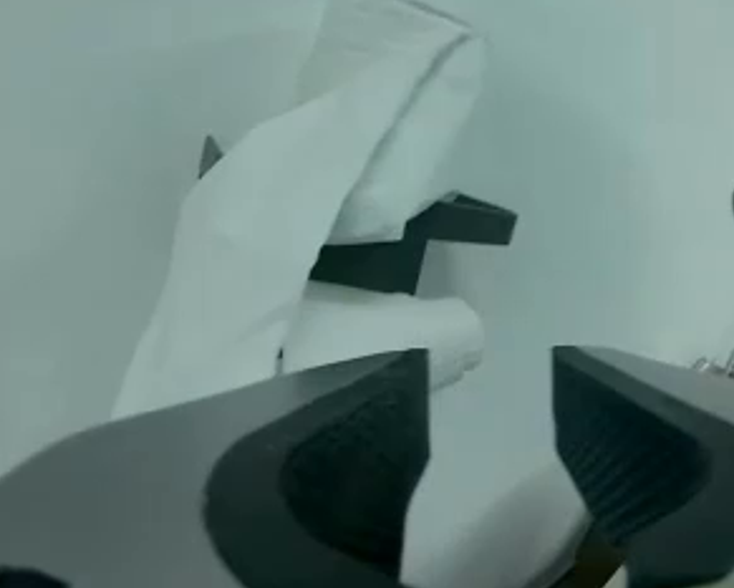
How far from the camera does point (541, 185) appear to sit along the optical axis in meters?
0.341

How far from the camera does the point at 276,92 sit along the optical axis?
0.206 meters

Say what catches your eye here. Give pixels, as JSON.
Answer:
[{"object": "draped paper", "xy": [349, 152]}]

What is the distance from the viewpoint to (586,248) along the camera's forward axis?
1.391 feet

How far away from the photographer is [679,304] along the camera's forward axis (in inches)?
28.73

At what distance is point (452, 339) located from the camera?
21.5cm

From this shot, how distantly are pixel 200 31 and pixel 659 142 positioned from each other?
62.2cm

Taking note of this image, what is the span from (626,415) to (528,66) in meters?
0.320

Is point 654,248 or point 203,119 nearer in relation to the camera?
point 203,119

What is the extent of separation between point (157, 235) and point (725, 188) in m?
1.218

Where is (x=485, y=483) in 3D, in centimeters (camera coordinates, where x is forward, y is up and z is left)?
(49.4, -25.6, -13.9)

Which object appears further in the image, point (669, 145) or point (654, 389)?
point (669, 145)

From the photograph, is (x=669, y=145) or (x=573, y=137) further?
(x=669, y=145)

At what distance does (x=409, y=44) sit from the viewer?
0.138m

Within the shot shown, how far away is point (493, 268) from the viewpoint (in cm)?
34.9

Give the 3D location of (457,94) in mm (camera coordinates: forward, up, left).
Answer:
(146, 85, -36)

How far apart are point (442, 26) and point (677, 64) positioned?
0.598 m

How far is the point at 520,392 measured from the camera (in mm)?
455
